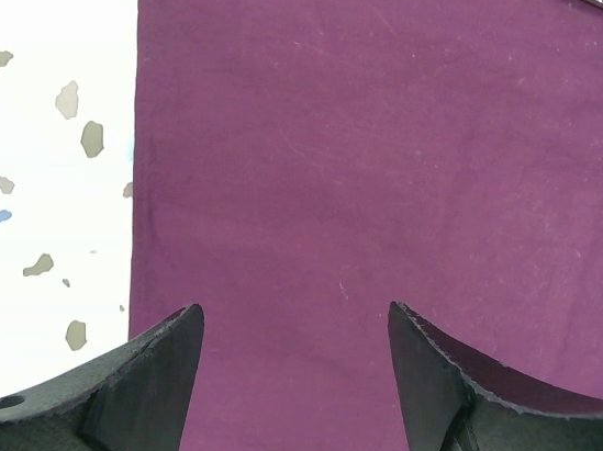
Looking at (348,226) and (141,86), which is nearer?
(141,86)

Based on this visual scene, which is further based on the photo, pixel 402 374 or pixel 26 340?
pixel 26 340

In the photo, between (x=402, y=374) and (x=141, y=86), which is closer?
(x=402, y=374)

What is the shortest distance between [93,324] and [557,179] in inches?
12.31

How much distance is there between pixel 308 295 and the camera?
0.276 meters

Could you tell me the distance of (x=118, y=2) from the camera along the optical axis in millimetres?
230

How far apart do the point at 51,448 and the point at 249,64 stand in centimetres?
21.9

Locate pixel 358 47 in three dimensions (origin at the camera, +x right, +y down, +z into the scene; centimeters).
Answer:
(3.3, -10.3, 24.8)

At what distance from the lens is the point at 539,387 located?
0.075 metres

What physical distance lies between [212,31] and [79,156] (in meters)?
0.101

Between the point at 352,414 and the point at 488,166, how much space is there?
194mm

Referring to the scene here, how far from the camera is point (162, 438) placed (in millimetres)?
106

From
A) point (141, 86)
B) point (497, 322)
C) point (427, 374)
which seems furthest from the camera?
point (497, 322)

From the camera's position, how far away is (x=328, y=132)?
256 mm

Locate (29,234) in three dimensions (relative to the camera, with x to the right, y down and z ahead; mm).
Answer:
(-155, 5, 248)

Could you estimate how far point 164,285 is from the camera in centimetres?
26.3

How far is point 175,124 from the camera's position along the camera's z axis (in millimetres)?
246

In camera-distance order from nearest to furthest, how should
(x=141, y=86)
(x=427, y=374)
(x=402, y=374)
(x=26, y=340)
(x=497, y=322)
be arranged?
1. (x=427, y=374)
2. (x=402, y=374)
3. (x=141, y=86)
4. (x=26, y=340)
5. (x=497, y=322)

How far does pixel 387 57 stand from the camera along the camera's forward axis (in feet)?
0.824

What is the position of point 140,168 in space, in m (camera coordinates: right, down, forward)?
(-0.092, -0.032, 0.248)

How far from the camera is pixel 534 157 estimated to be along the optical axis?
10.81 inches

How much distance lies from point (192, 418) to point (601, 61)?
35.3cm

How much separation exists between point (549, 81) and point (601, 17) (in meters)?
0.050
